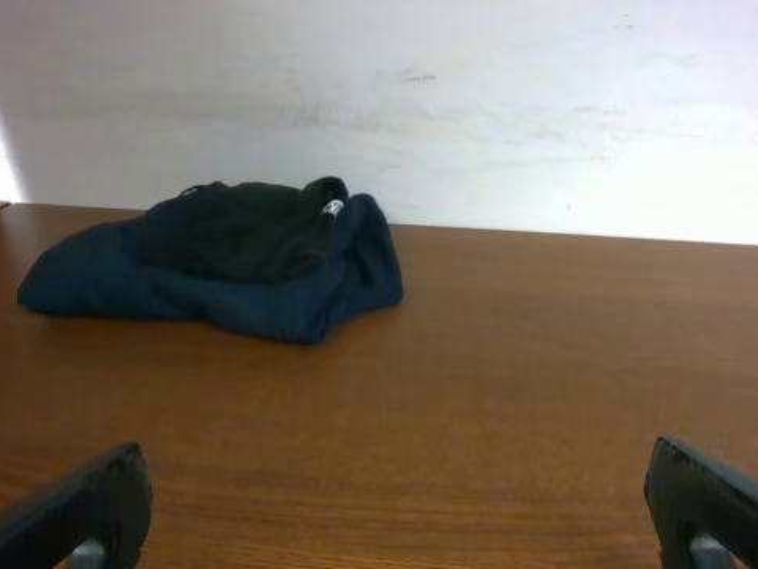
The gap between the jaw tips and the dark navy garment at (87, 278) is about 16.0 in.
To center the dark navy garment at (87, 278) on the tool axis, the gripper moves 10.0 in to the left and 4.1 in down.
